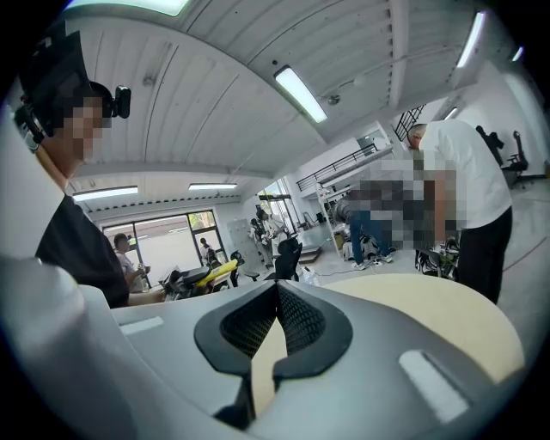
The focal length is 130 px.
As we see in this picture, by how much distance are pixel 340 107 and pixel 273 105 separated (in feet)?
4.509

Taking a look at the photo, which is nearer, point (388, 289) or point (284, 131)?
point (388, 289)

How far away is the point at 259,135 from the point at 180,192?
2525mm

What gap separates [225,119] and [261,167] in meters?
1.931

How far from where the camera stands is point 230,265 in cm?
28.9

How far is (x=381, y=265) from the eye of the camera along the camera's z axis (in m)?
1.674

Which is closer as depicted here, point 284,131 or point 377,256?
point 377,256

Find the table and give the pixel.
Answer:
(430, 314)

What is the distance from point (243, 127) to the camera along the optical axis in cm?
179.9

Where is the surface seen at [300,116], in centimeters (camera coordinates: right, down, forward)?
(36.4, -158.9, 168.7)

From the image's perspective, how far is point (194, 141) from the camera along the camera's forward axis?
164.7cm

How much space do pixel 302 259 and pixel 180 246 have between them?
12.032 feet

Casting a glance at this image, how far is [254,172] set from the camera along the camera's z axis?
3400 millimetres

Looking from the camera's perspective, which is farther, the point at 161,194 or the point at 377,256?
the point at 161,194

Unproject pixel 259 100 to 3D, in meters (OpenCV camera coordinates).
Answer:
(-0.227, -1.596, 1.372)

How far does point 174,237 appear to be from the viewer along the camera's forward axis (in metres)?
3.347

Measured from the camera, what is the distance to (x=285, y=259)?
1.356 metres

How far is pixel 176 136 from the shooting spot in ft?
4.544
